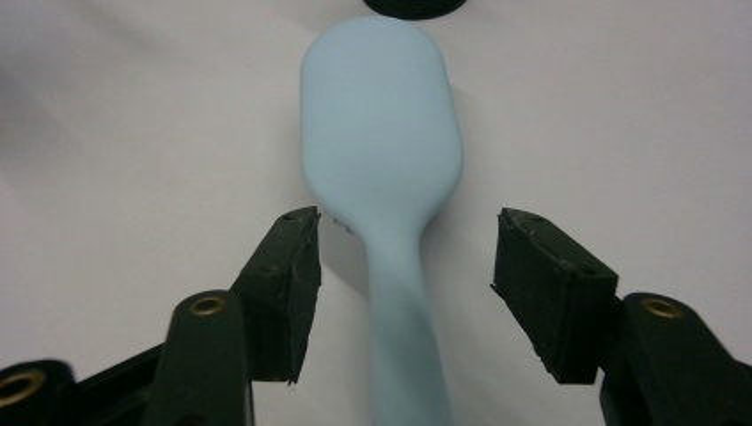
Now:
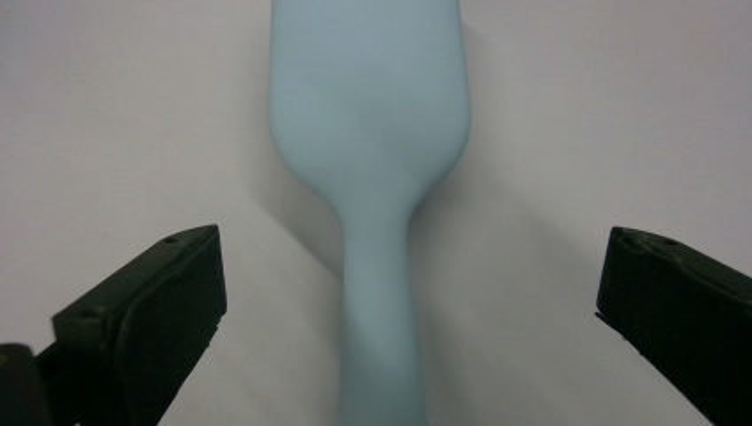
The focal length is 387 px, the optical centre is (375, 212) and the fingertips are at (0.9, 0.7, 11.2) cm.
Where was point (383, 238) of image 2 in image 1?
[399, 248]
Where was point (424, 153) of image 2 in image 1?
[428, 179]
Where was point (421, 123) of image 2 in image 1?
[422, 157]
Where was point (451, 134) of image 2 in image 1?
[448, 166]
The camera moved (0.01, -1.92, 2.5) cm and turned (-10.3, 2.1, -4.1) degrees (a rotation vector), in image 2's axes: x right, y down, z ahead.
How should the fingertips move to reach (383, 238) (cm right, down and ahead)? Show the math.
In image 1: (399, 248)
Lens distortion: small
With the camera's turn undone = (399, 248) rotated by (10.3, -2.1, 4.1) degrees = (385, 179)
Parallax in y = 179 - 238 = -59 px
Pixels from centre = 179 - 212 = -33 px
Depth = (focal length · move down - pixels from centre · move ahead) / parallax = (387 · (-1.92) - (-33) · 2.5) / (-59) = (-743.04 - (-82.5)) / (-59) = -660.54 / (-59) = 11.2 cm
Right of the camera = (x - centre x) · depth / focal length = (383 - 375) · 11.2 / 387 = 0.2 cm
Down from the camera = (y - centre y) · depth / focal length = (238 - 212) · 11.2 / 387 = 0.8 cm
Offset = (right, down, depth) - fingertips = (0.2, 0.8, 11.2) - (0.9, 0.7, 11.2) = (-0.7, 0.1, 0.0) cm
Between the fingers? yes
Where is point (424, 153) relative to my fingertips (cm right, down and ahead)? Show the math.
In image 1: (428, 179)
Lens distortion: small
With the camera's turn undone = (428, 179) rotated by (10.3, -2.1, 4.1) degrees = (420, 111)
Parallax in y = 111 - 153 = -42 px
Pixels from centre = 111 - 212 = -101 px
Depth = (focal length · move down - pixels from centre · move ahead) / parallax = (387 · (-1.92) - (-101) · 2.5) / (-42) = (-743.04 - (-252.5)) / (-42) = -490.54 / (-42) = 11.7 cm
Right of the camera = (x - centre x) · depth / focal length = (424 - 375) · 11.7 / 387 = 1.5 cm
Down from the camera = (y - centre y) · depth / focal length = (153 - 212) · 11.7 / 387 = -1.8 cm
Offset = (right, down, depth) - fingertips = (1.5, -1.8, 11.7) - (0.9, 0.7, 11.2) = (0.6, -2.5, 0.5) cm
Between the fingers? no
